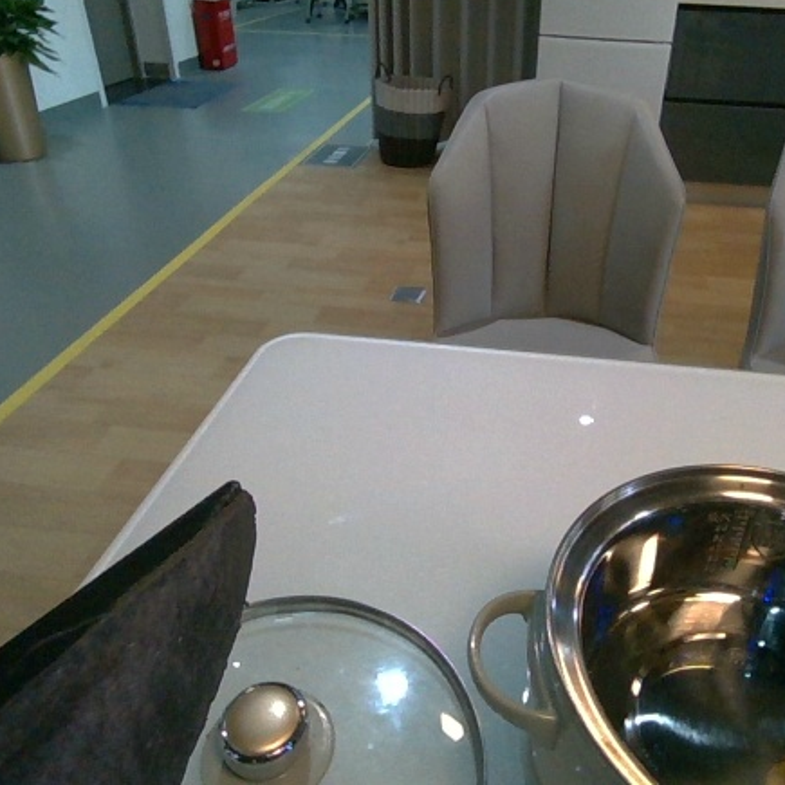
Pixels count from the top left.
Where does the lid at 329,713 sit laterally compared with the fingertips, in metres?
Left: 0.102 m
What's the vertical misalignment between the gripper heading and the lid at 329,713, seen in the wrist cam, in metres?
Down: 0.338 m
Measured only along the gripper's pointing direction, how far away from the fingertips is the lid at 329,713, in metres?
0.195 m
